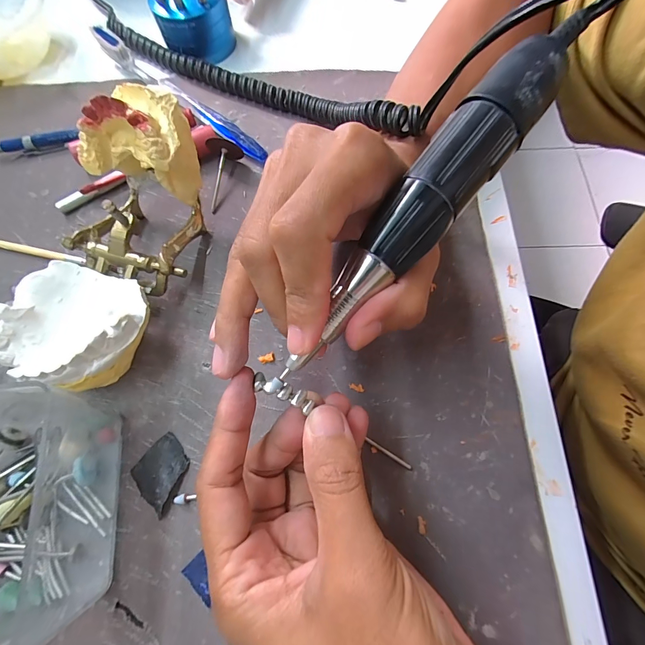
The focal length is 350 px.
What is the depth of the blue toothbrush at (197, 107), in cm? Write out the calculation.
Opposite edges: (91, 29), (264, 162)
True size across the view ≈ 16.4 cm
Size in the image = √((264 - 91)² + (162 - 29)²) = 218 px
Depth = focal length · true size / size in the image = 350 · 16.4 / 218 = 26.3 cm
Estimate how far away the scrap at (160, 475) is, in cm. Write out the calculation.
Opposite edges: (185, 453), (141, 497)
True size across the view ≈ 3.2 cm
Size in the image = √((185 - 141)² + (497 - 453)²) = 62 px
Depth = focal length · true size / size in the image = 350 · 3.2 / 62 = 18.1 cm
